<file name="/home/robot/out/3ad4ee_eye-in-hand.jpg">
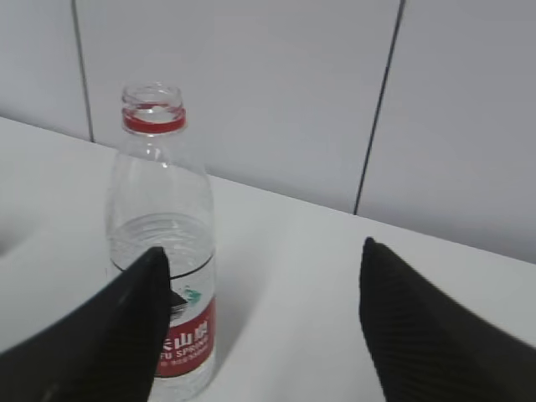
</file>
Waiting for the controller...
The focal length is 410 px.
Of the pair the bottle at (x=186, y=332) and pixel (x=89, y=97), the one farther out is pixel (x=89, y=97).
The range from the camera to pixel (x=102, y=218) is 47.6 centimetres.
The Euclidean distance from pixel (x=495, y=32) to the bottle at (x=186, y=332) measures 38.7 centimetres.
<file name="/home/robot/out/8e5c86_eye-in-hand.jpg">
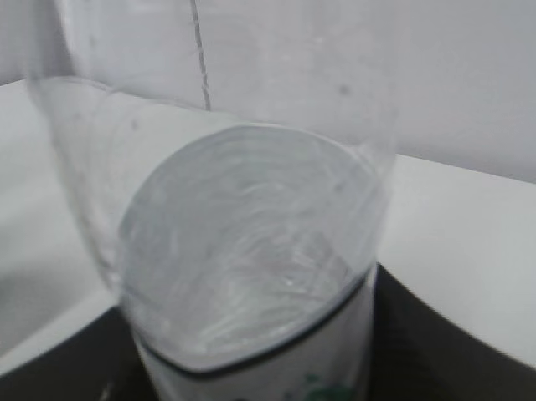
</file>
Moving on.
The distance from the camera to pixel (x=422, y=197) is 30.5 centimetres.
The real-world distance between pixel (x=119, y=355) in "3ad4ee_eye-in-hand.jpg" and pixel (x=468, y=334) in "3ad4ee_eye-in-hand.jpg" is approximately 6.5 centimetres.
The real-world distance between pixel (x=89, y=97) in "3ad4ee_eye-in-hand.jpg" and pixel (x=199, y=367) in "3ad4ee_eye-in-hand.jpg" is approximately 45.3 centimetres.
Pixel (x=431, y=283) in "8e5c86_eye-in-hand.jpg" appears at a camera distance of 23.2 centimetres.
